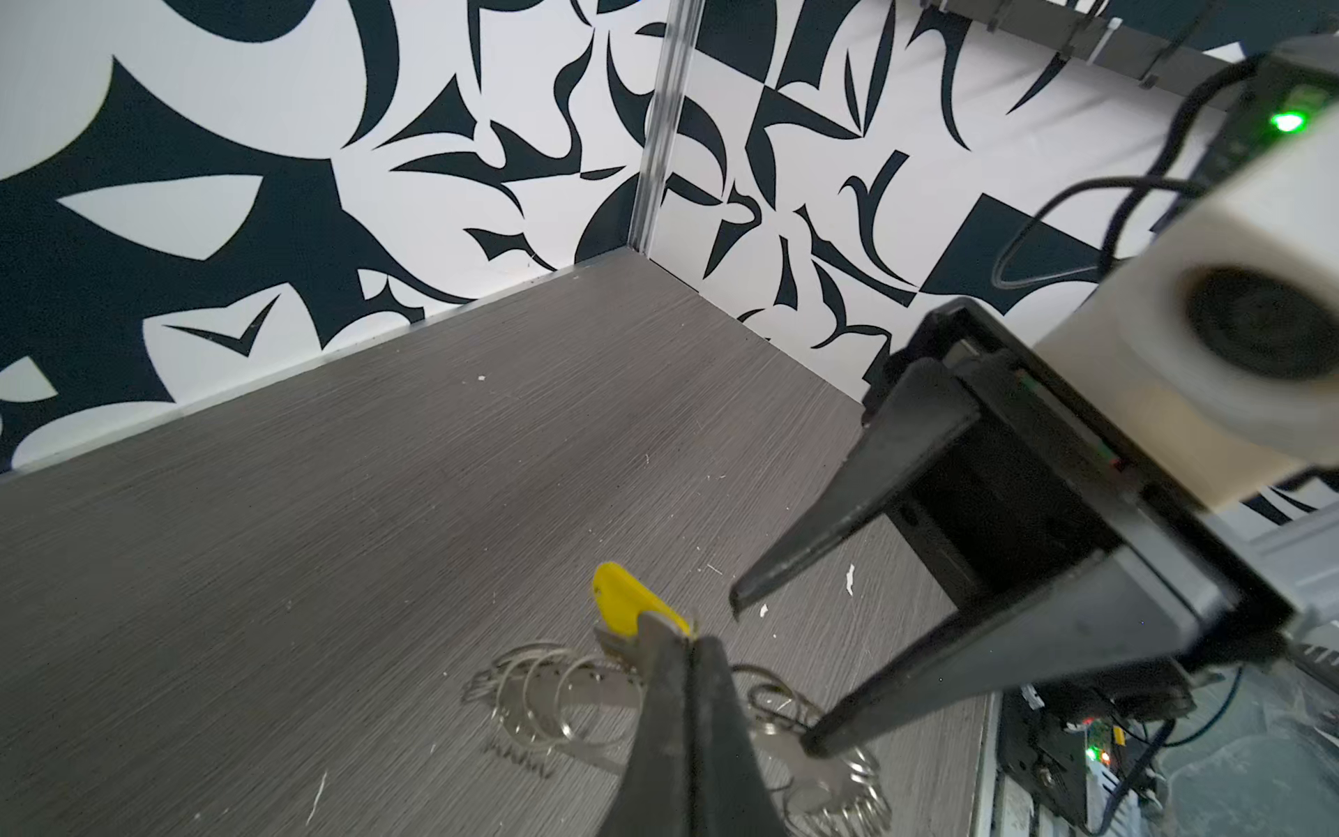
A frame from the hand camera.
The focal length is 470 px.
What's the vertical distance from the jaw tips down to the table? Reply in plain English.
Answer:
The tool tip's height over the table is 12 in.
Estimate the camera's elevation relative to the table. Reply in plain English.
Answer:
The camera is 16 in above the table.
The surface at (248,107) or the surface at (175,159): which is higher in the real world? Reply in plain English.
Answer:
The one that's higher is the surface at (248,107).
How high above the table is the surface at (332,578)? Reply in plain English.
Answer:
Relative to the table, the height of the surface at (332,578) is 0 in.
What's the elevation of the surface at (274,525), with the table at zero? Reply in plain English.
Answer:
Relative to the table, the height of the surface at (274,525) is 0 in.
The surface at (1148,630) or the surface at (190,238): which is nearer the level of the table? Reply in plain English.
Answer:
Of the surface at (1148,630) and the surface at (190,238), the surface at (190,238) is lower.
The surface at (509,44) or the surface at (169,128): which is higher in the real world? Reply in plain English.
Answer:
Of the surface at (509,44) and the surface at (169,128), the surface at (509,44) is higher.
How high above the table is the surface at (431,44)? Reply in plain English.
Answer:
Relative to the table, the height of the surface at (431,44) is 11 in.
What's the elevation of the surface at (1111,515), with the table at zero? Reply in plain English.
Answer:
Measured up from the table, the surface at (1111,515) is at 13 in.
